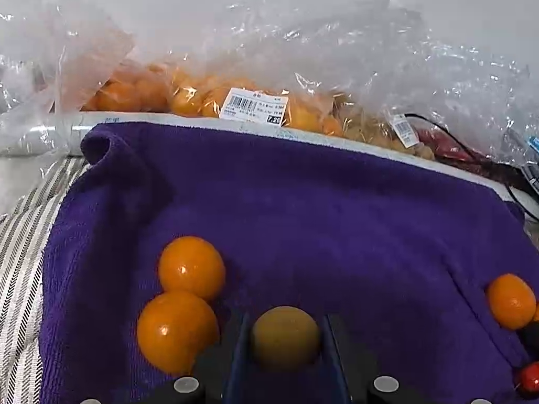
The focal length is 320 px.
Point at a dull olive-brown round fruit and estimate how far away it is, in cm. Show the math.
Position in the image: (284, 338)
Edges: (286, 306), (286, 369)
Span in pixels = 369 - 306 = 63 px
Real span ~ 2.2 cm
Distance = focal length * real span / span in pixels = 320 * 2.2 / 63 = 11.2 cm
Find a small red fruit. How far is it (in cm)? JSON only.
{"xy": [533, 378], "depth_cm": 14.2}
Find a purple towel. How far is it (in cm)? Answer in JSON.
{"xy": [316, 219], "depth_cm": 21.7}
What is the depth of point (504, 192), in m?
0.305
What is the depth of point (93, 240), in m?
0.124
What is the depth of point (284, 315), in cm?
11.1
